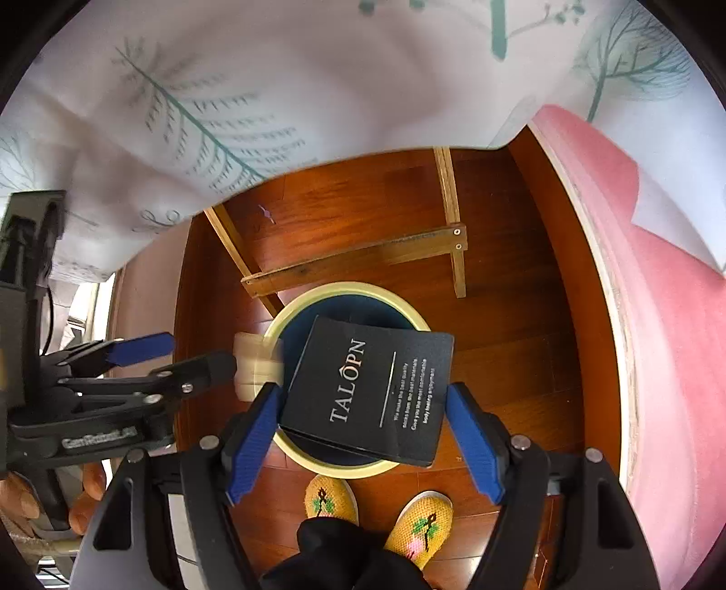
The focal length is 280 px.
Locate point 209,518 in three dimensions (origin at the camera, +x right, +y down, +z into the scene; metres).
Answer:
(-0.037, 0.050, 0.046)

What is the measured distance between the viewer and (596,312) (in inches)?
9.91

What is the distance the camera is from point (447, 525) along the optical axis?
38.8 centimetres

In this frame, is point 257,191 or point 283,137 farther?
point 257,191

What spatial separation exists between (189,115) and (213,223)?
1.303 feet

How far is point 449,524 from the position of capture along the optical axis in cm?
39.1

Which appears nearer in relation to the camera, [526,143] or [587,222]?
[587,222]

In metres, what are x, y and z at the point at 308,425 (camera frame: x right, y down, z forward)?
(-0.023, 0.048, 0.110)

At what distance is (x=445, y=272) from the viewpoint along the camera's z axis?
21.51 inches

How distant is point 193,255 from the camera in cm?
70.2

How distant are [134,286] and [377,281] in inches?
22.82

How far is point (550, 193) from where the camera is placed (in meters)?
0.311

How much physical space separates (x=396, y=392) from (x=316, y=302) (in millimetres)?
251

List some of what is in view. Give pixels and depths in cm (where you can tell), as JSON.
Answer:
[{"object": "cream box", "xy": [256, 367], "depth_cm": 13.7}, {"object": "pink bed", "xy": [671, 318]}]

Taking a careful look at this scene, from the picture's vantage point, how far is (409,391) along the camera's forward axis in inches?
4.55

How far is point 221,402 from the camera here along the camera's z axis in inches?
24.49

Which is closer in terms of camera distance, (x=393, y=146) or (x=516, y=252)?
(x=393, y=146)

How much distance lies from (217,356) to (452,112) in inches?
6.11
